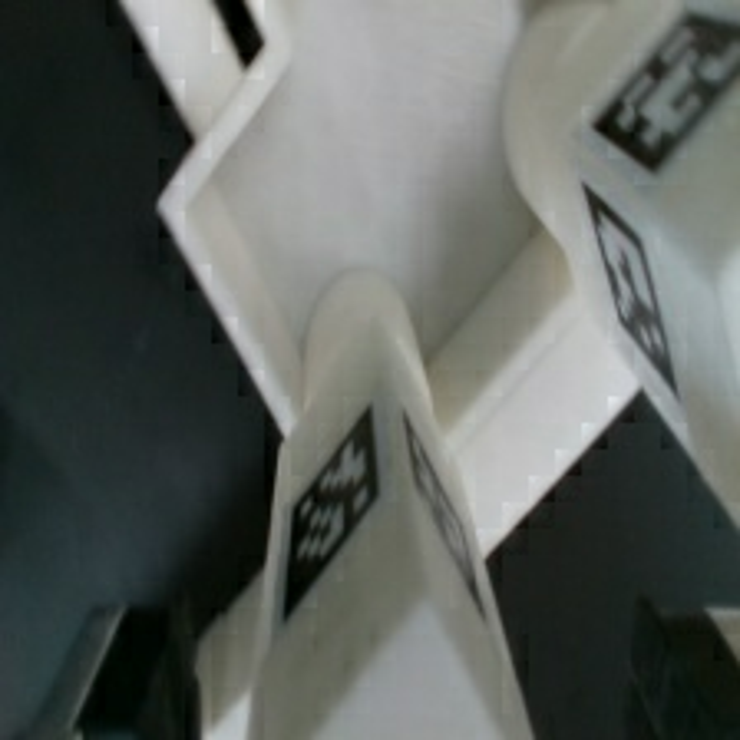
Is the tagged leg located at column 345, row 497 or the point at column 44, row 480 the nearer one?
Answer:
the tagged leg located at column 345, row 497
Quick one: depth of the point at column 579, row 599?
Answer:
0.189 m
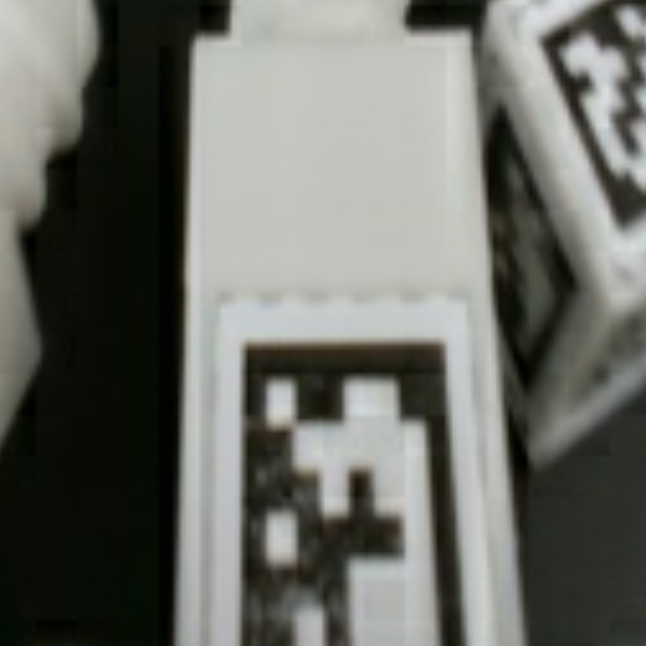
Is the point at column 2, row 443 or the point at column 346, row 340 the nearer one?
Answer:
the point at column 346, row 340
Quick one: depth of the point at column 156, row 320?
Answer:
0.128 m
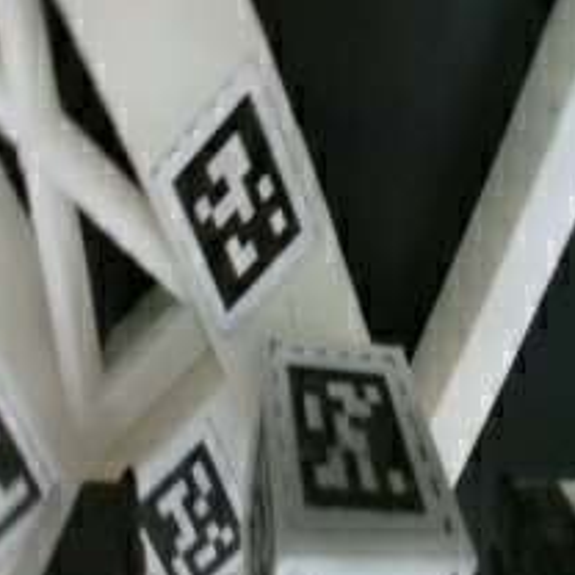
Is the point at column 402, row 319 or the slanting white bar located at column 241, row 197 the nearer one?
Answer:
the slanting white bar located at column 241, row 197
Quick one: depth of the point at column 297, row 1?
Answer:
0.176 m
